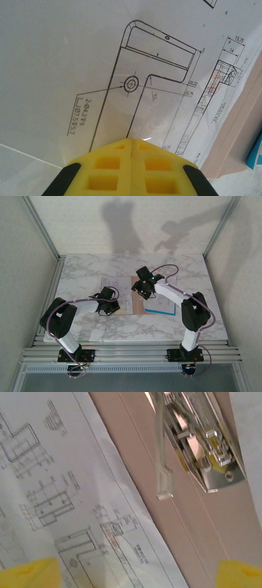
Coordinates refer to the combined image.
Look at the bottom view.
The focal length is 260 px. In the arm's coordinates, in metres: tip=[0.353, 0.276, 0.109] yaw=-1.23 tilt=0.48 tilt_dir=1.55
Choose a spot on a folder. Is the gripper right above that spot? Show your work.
Folder: at (117, 394)
Going straight down, the gripper lands at: (198, 494)
Error right in the image: about -0.060 m
Error up in the image: about 0.066 m
Image right, in the arm's axes = (cos(yaw), sin(yaw)) = (cos(-1.23), sin(-1.23)) = (0.334, -0.942)
Image up, in the arm's axes = (-sin(yaw), cos(yaw)) = (0.942, 0.334)
Move = error right * image right + error up * image up = -0.060 * (0.334, -0.942) + 0.066 * (0.942, 0.334) = (0.042, 0.079) m
New position = tip + move = (0.353, 0.276) + (0.042, 0.079) = (0.395, 0.355) m
Length of the move = sqrt(0.042^2 + 0.079^2) = 0.089 m
Lined up (within 0.02 m)? 0.089 >= 0.02, so no
